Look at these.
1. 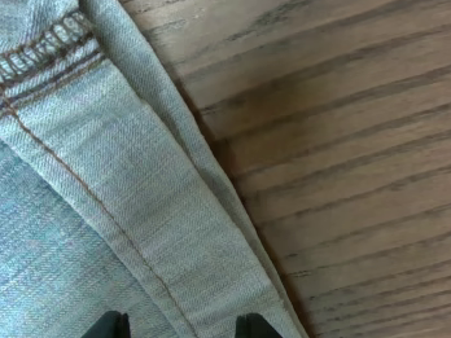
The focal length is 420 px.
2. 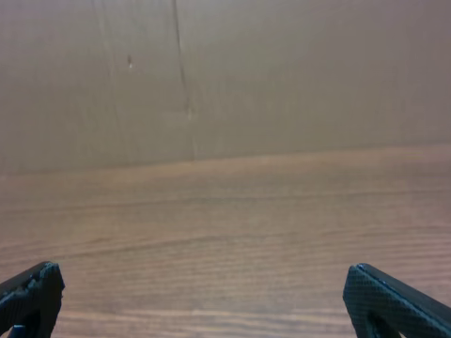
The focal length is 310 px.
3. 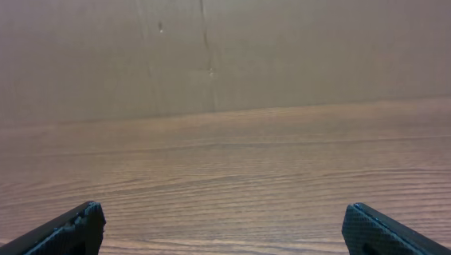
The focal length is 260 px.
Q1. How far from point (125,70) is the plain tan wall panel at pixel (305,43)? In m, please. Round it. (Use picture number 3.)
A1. 0.43 meters.

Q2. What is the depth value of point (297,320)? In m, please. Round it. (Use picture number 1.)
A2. 0.14 meters.

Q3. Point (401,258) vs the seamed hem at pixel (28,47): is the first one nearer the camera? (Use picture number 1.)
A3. No.

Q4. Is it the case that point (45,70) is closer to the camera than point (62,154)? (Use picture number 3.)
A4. No.

